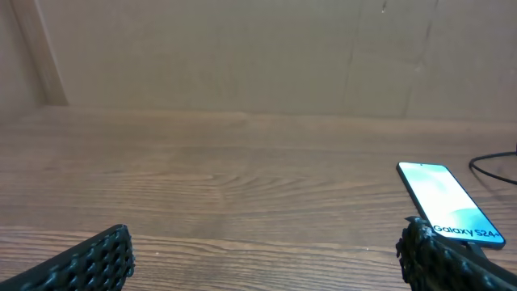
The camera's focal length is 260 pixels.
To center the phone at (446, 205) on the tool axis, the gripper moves 9.7 inches to the right and 5.8 inches down.
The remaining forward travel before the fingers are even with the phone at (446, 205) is 8.0 inches.
